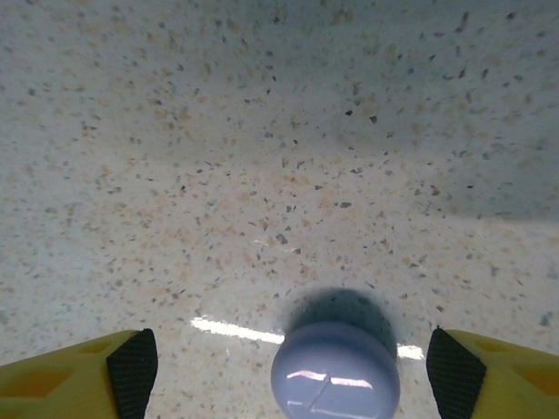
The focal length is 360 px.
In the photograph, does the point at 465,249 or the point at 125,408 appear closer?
the point at 125,408

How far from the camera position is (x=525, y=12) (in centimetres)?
10.1

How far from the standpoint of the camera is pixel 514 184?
11.4 cm

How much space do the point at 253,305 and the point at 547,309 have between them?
4.30 inches

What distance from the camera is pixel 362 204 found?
0.13m

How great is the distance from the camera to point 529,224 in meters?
0.12

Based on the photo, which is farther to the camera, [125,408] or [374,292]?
[374,292]

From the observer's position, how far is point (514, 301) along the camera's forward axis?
12.3 cm

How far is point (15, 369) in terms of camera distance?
0.228 feet

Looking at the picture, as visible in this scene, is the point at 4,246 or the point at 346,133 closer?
the point at 346,133

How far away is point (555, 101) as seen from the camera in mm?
105

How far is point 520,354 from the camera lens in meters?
0.07

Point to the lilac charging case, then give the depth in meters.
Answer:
[335,380], 0.128 meters

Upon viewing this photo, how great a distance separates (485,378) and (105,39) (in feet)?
0.52

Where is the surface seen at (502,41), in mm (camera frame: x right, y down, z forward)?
(66, -50, 105)

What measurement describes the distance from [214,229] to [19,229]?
0.339 ft

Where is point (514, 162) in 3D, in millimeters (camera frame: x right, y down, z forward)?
(75, -15, 112)

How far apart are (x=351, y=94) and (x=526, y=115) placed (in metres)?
0.05

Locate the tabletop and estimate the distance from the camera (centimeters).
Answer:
(265, 130), 13.0 centimeters
